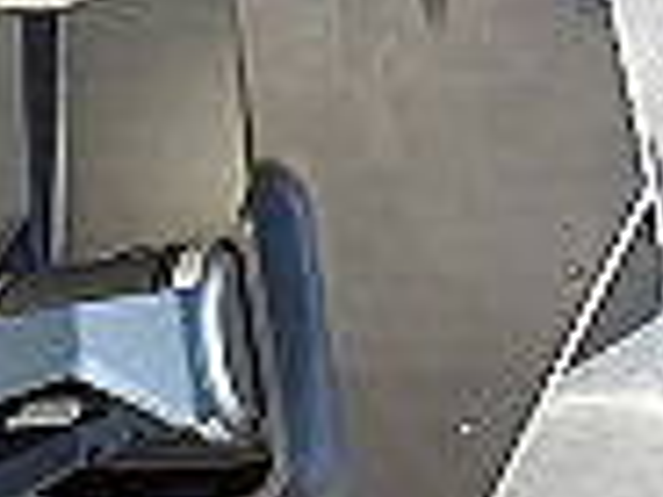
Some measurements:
[INFO] range to the spot at <428, 61>: 42.0 cm
[INFO] deeper object, the spot at <176, 370> vs the spot at <421, 147>: the spot at <421, 147>
[INFO] lens-to-spot at <342, 118> distance: 42.6 cm
[INFO] camera-to-spot at <335, 183> distance: 42.1 cm
[INFO] the spot at <464, 327> range from camera: 39.2 cm
[INFO] the spot at <565, 327> distance from viewpoint: 37.9 cm
[INFO] the spot at <565, 327>–the spot at <421, 147> distance: 13.3 cm
